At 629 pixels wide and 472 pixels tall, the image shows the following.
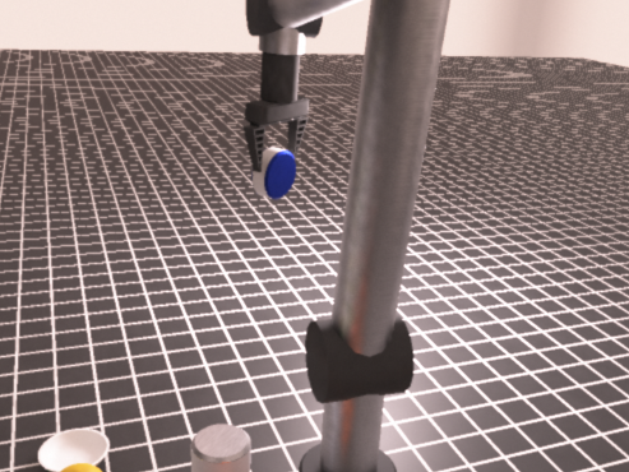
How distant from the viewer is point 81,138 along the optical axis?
8.156ft

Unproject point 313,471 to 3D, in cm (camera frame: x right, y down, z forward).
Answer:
(-0.1, 29.1, 88.0)

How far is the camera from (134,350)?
1.19 meters

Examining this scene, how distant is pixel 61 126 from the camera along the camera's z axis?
2.63 metres

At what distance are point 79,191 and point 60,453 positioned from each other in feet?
3.70

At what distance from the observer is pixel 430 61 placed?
2.075ft

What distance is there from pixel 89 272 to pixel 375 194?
940 millimetres

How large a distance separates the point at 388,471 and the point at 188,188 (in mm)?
1298

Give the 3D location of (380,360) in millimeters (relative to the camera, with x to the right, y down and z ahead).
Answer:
(75, 139, 788)

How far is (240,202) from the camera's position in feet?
6.34

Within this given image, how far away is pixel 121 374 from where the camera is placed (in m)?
1.12

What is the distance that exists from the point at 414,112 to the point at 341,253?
0.18m

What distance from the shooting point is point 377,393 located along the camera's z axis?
2.664 feet

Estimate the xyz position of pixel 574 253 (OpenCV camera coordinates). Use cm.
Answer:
(63.9, 4.2, 170.8)

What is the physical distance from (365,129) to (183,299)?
796 mm

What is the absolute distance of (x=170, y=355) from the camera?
1.18 m

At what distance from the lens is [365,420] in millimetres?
822
